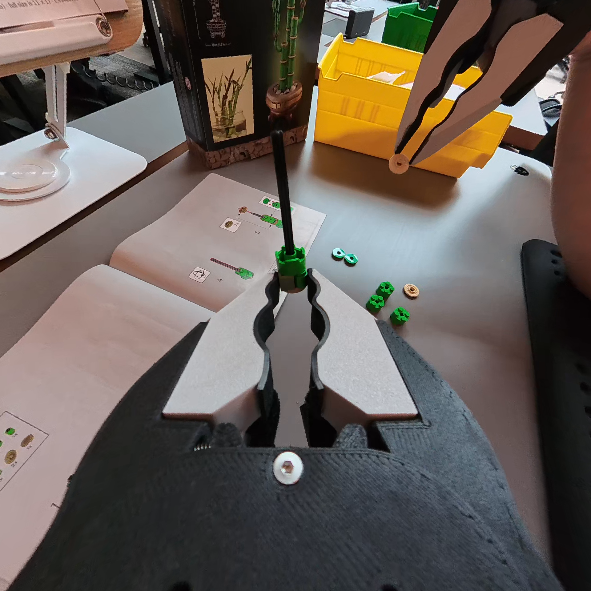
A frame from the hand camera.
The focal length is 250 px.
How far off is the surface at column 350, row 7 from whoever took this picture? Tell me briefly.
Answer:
The surface at column 350, row 7 appears at a camera distance of 1.002 m.
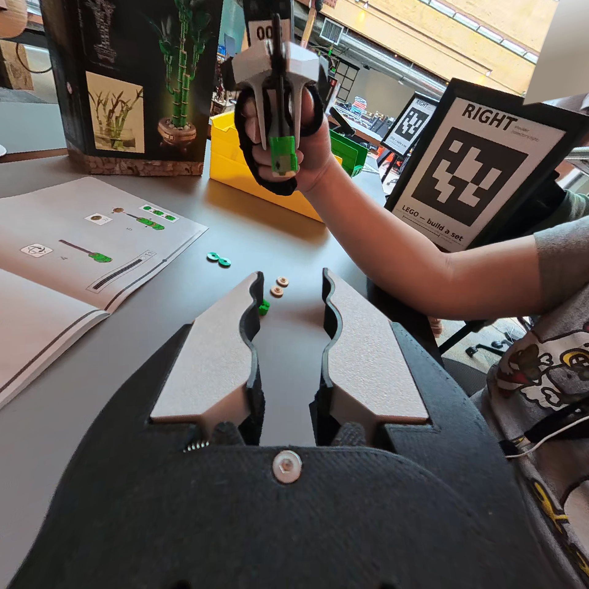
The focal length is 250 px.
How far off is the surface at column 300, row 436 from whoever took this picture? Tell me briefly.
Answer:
The surface at column 300, row 436 appears at a camera distance of 0.197 m.
